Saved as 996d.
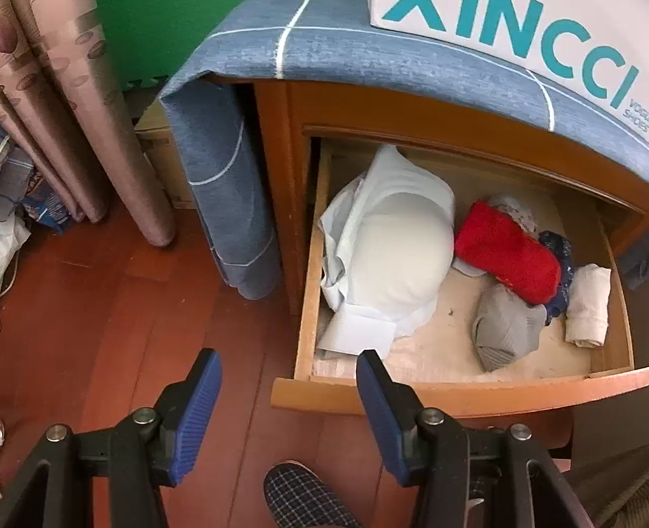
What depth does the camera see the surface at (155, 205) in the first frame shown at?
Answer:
504 mm
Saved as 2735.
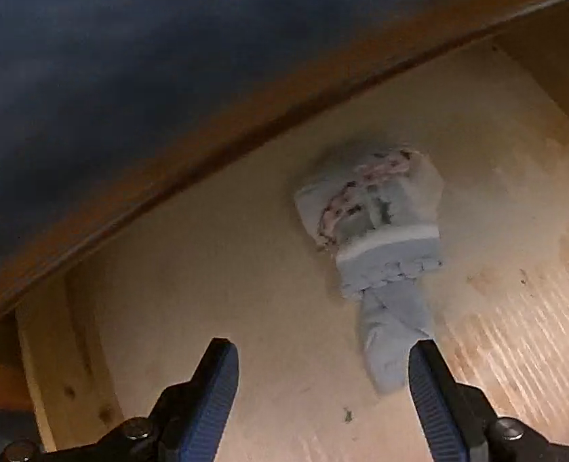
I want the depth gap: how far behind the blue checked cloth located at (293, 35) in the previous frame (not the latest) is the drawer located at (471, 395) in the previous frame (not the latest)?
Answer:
31 mm
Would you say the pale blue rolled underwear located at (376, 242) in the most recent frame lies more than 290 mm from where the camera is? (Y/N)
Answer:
N
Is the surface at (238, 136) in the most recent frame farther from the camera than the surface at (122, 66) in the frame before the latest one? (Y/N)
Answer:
N
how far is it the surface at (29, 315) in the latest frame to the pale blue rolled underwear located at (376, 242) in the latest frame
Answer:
196 mm
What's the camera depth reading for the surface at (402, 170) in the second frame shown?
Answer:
196 mm
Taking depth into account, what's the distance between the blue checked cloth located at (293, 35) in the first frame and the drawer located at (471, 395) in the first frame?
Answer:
186 mm
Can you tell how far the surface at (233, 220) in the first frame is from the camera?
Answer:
227 mm
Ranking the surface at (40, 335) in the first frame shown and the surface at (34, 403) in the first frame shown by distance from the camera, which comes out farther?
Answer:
The surface at (40, 335) in the first frame shown
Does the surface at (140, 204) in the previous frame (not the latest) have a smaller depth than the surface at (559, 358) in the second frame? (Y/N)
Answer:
N
